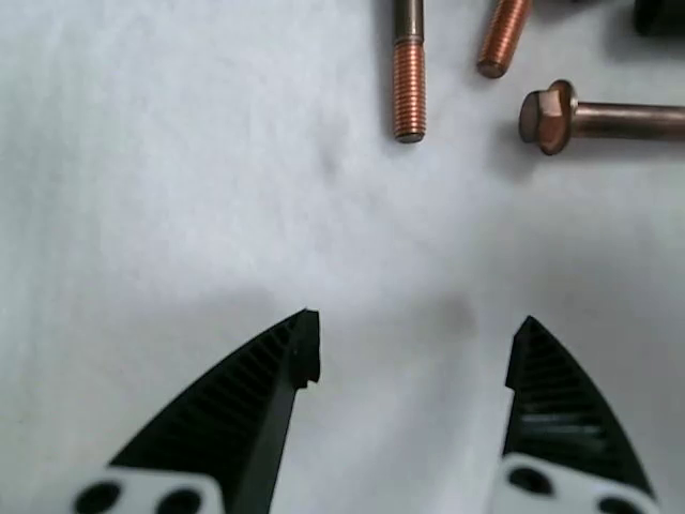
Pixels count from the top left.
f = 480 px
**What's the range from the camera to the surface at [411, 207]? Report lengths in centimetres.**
14.1 centimetres

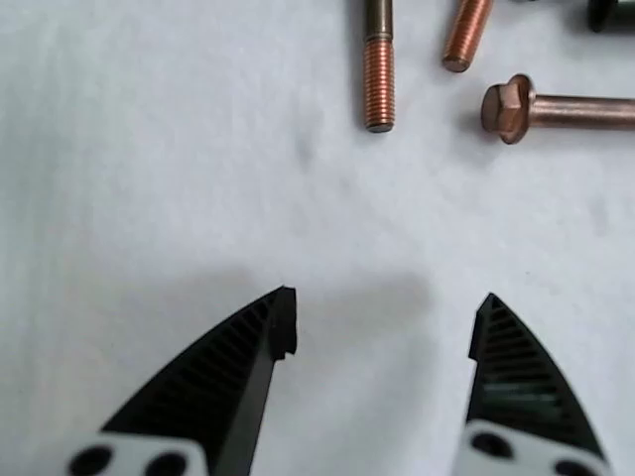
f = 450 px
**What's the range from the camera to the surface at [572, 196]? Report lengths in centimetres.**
14.6 centimetres

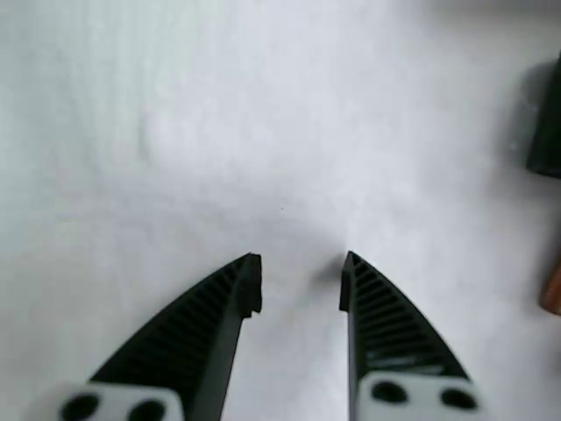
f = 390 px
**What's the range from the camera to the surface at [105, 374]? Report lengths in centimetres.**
8.5 centimetres

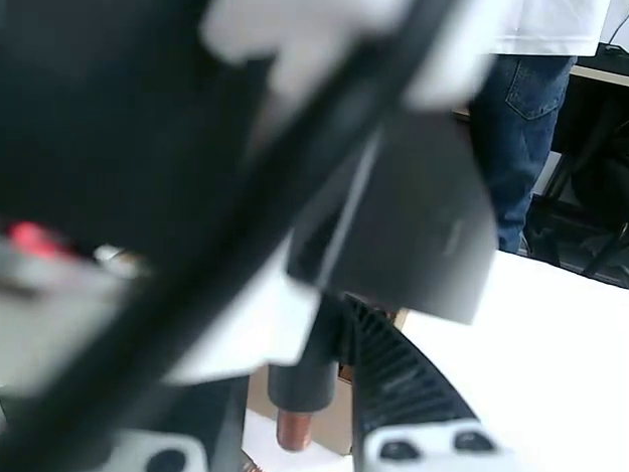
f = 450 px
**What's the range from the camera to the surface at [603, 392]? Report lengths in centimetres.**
28.3 centimetres

